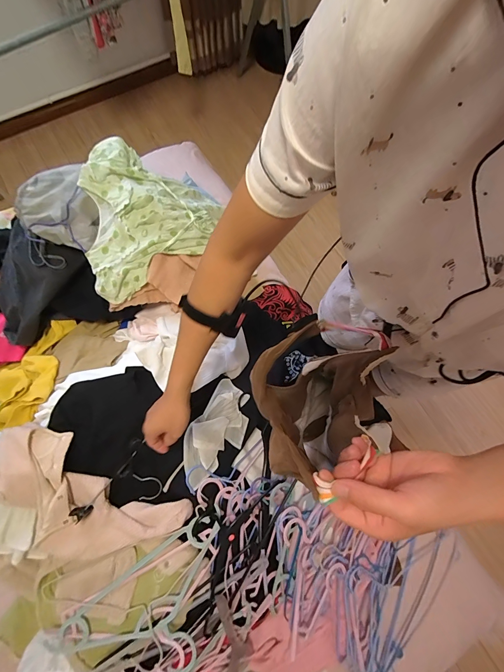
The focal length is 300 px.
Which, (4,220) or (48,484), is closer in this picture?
(48,484)

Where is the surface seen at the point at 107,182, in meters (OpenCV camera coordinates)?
(-0.346, -0.366, 0.717)

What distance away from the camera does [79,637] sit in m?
0.59

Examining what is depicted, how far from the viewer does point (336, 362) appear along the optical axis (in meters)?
0.49

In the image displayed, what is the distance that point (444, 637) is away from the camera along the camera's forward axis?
0.75 metres

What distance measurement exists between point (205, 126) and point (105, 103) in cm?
67.1

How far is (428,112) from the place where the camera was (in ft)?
0.67

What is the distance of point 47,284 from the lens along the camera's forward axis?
2.451 ft

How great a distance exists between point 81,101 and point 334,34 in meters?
2.28

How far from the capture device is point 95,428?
0.65 meters

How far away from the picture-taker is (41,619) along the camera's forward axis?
60.8cm

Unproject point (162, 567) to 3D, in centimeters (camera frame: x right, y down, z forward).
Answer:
(-18.2, 47.2, 61.0)

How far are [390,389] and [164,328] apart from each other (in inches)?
22.37

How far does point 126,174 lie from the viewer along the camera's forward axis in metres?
0.72

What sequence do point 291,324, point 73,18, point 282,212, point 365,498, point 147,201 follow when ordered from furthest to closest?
point 73,18
point 291,324
point 147,201
point 282,212
point 365,498

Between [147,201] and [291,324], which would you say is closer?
[147,201]

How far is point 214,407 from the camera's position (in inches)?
27.40

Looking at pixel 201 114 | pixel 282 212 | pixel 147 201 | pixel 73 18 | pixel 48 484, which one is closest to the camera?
pixel 282 212

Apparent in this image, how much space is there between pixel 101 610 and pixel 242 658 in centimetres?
34.8

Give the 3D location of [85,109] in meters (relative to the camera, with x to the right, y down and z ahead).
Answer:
(-1.011, -1.378, 1.823)

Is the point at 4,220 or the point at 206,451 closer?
the point at 206,451

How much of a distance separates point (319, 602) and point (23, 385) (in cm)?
87.2

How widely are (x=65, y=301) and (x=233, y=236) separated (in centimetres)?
63.0
